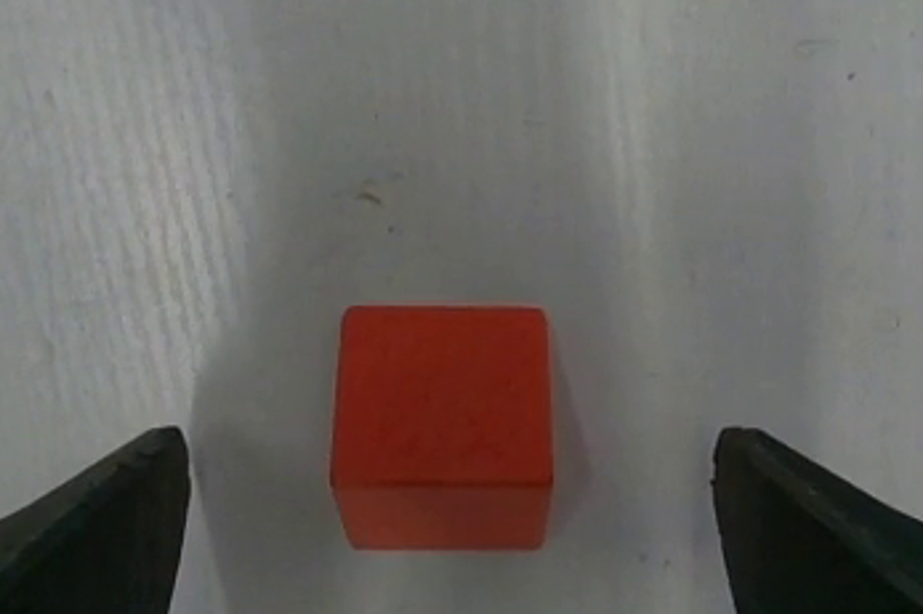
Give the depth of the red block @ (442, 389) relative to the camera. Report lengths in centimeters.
14.4 centimeters.
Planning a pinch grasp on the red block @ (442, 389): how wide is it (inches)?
1.2 inches.
